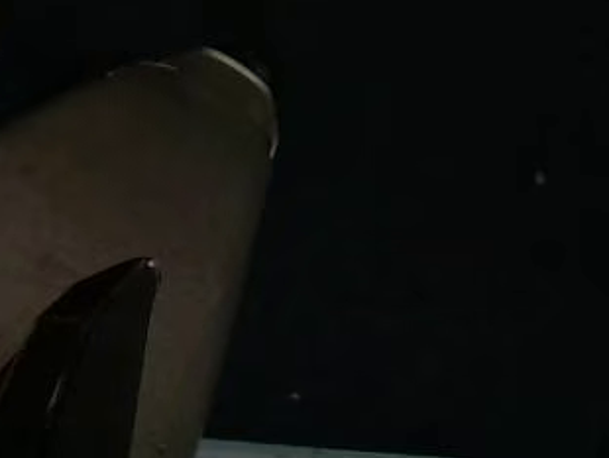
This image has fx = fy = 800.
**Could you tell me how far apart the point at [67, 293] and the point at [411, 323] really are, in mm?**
Approximately 393 mm.

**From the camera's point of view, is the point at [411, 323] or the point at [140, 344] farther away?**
The point at [411, 323] sits farther back.

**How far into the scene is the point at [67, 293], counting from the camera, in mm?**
Approximately 91 mm.

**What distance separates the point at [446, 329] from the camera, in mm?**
The depth is 471 mm.

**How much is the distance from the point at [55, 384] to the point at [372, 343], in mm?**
401 mm or so.

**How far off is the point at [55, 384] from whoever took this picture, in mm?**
About 80 mm from the camera.

